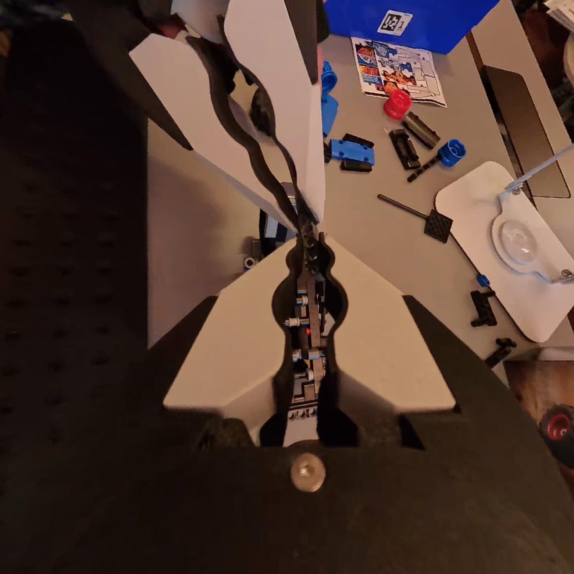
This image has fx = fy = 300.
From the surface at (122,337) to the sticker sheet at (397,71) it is 480 mm.
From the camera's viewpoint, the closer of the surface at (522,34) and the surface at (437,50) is the surface at (437,50).
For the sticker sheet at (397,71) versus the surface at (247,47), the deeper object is the sticker sheet at (397,71).
